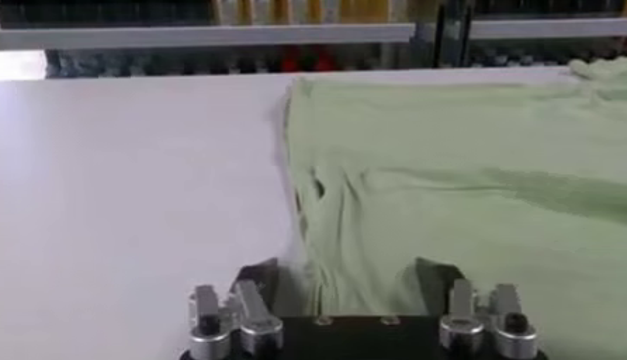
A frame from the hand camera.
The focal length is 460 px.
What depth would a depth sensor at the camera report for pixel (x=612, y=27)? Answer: Approximately 41.1 inches
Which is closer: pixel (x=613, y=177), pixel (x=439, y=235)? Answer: Pixel (x=439, y=235)
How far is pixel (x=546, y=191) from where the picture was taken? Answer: Approximately 11.7 inches
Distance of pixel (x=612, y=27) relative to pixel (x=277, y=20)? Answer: Approximately 30.8 inches
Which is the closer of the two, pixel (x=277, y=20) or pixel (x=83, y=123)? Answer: Pixel (x=83, y=123)
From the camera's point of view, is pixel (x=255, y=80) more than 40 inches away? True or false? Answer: False
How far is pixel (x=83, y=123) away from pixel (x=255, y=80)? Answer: Approximately 6.6 inches
